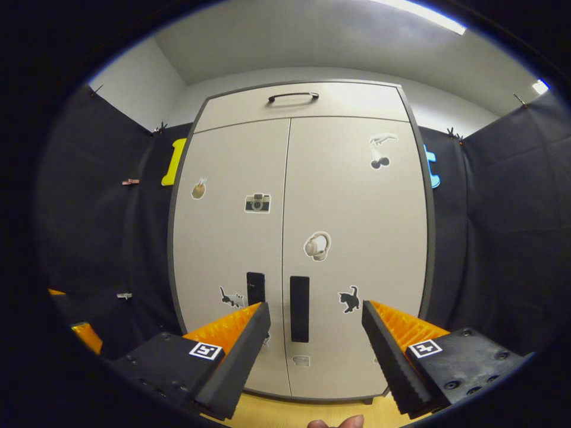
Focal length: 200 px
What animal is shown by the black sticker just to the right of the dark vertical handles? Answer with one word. Cat
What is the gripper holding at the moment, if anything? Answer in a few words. Nothing, it's empty.
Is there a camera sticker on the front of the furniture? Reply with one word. Yes
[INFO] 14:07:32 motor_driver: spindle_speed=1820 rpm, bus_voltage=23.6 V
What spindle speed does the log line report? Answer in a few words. 1820 rpm
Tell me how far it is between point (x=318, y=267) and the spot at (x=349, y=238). Around 75 millimeters
